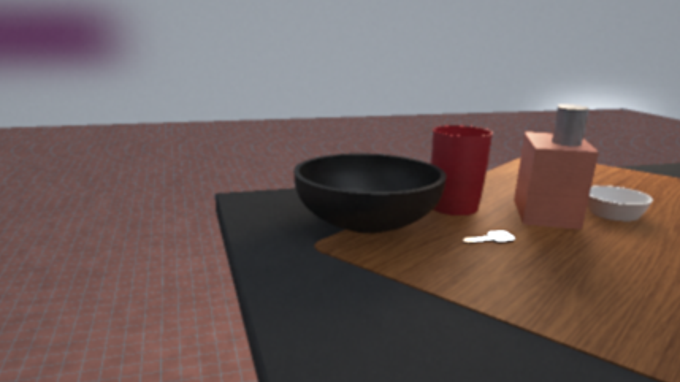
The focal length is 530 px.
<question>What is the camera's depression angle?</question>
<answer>17°</answer>
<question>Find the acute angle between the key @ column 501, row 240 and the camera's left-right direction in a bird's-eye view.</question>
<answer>18°</answer>
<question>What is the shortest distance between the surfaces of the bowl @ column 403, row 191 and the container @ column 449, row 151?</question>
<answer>1.0cm</answer>
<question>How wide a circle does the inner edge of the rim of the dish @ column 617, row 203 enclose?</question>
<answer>6.0cm</answer>
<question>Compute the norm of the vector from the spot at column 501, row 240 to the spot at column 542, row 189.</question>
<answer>7.7cm</answer>
